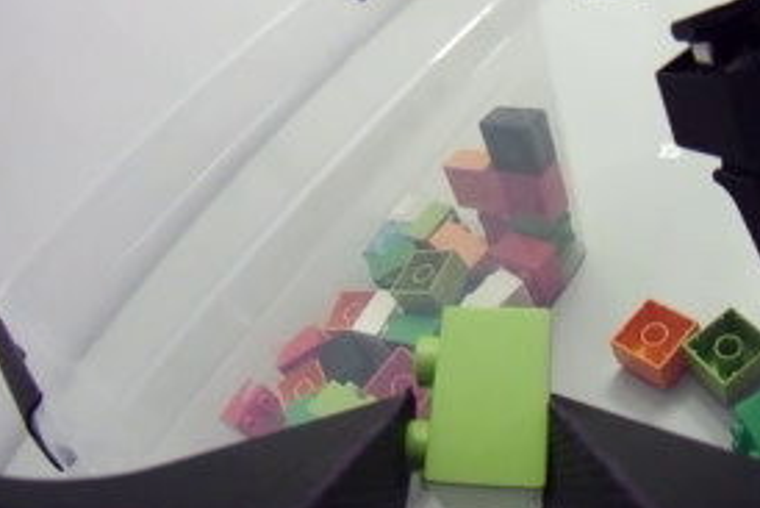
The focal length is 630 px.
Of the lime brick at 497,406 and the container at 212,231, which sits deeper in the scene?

Of the pair the lime brick at 497,406 and the container at 212,231, the one farther out is the container.

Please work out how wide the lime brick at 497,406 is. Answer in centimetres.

Edge to edge, the lime brick at 497,406 spans 2.0 centimetres.

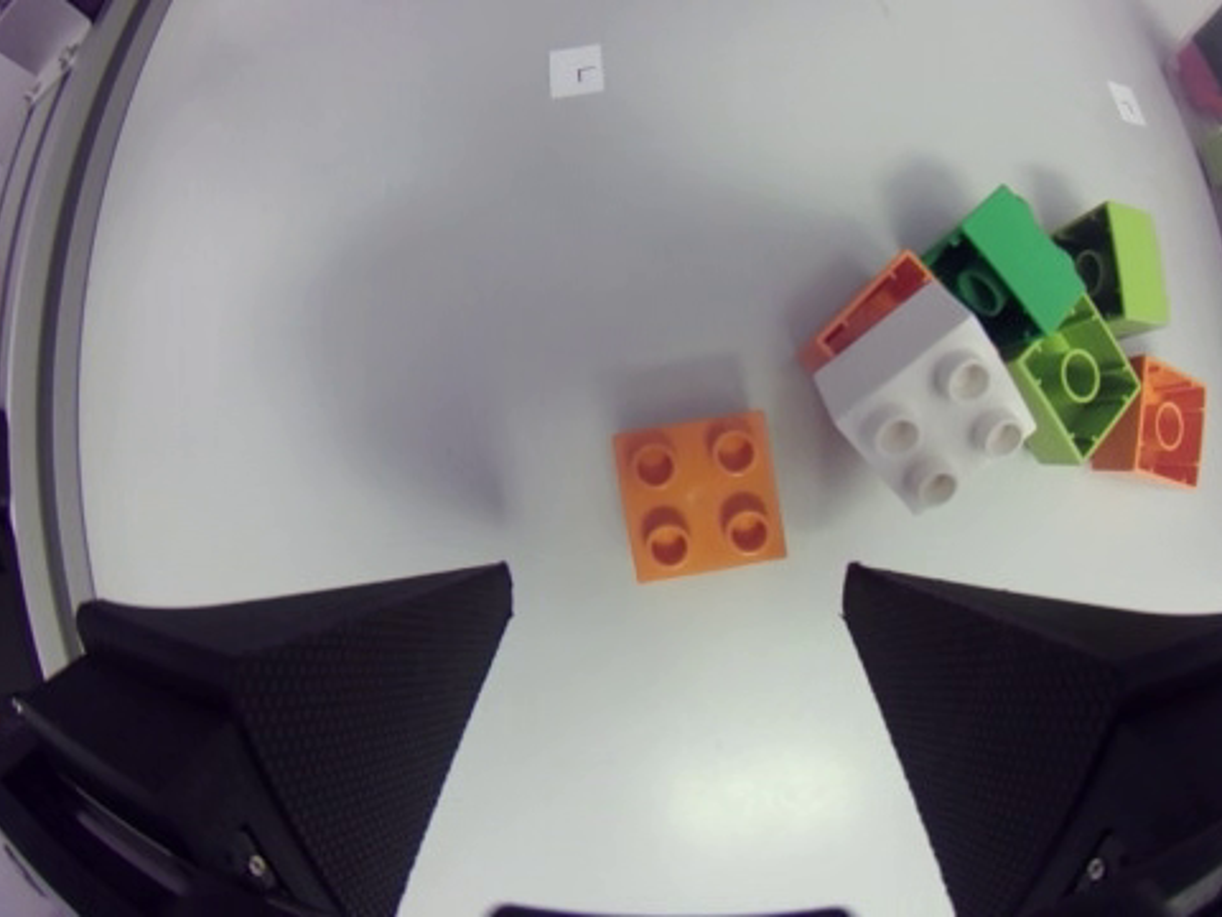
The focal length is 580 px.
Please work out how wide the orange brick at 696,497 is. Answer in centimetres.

Edge to edge, the orange brick at 696,497 spans 3.2 centimetres.

